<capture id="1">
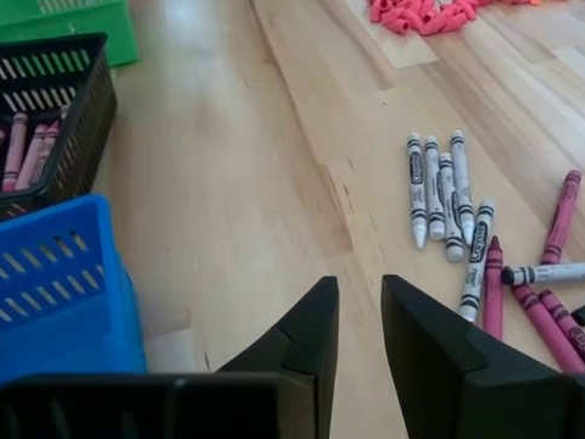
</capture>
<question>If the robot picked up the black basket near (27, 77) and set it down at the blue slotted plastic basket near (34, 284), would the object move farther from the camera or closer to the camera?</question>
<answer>Closer</answer>
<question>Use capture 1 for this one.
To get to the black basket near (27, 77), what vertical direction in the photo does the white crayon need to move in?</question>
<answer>Up</answer>
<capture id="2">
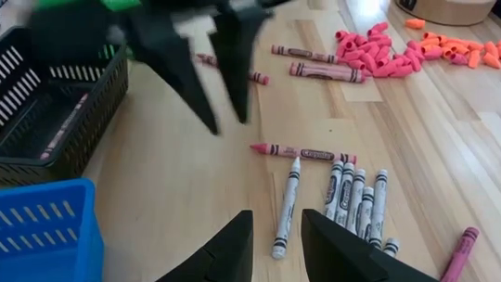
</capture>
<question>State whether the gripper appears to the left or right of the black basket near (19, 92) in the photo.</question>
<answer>Right</answer>
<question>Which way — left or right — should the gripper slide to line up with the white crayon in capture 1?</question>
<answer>Right</answer>
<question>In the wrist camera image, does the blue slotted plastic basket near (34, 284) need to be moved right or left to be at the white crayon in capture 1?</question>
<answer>Right</answer>
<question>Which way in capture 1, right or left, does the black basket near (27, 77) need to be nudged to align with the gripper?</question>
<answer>Right</answer>
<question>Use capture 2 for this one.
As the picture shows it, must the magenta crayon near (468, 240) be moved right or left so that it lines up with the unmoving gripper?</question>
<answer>Left</answer>
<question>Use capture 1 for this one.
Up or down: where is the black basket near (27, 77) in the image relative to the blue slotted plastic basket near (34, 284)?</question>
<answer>Up</answer>
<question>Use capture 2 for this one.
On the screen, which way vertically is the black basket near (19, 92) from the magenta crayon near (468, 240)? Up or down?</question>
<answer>Up</answer>
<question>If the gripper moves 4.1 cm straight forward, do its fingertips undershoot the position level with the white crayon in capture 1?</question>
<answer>Yes</answer>
